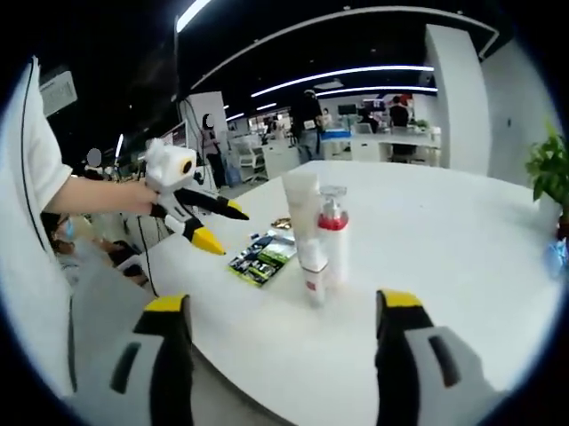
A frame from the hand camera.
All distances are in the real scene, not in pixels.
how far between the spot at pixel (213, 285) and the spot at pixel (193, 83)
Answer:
477.7 cm
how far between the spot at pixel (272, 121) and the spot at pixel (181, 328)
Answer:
522.0 cm
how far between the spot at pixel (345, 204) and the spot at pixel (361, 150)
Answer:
192.7 cm
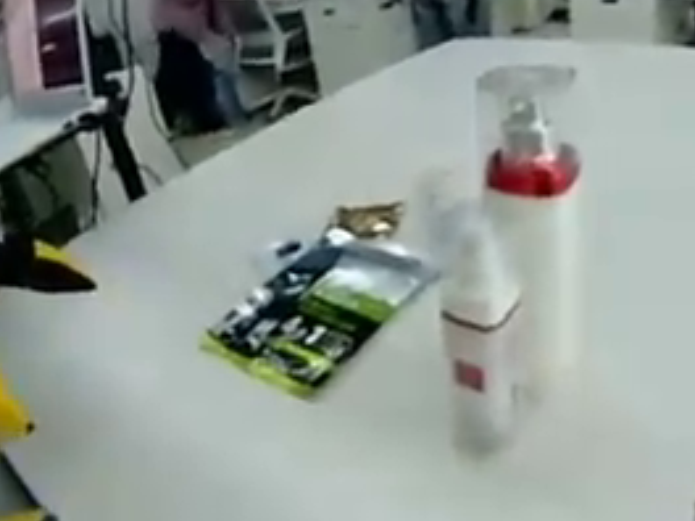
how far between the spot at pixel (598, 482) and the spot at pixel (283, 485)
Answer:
15.5 cm
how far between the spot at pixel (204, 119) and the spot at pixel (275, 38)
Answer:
73.5 cm
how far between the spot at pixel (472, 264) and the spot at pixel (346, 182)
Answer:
38.0 cm
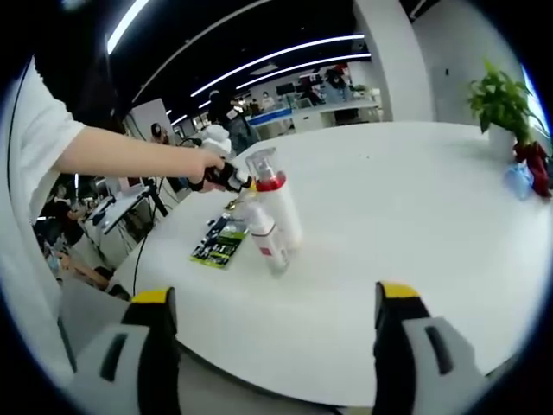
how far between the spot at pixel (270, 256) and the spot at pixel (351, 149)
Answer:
53.8 cm
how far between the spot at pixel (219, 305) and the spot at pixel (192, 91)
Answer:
565.6 cm
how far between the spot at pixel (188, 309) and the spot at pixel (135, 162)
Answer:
25.8 cm
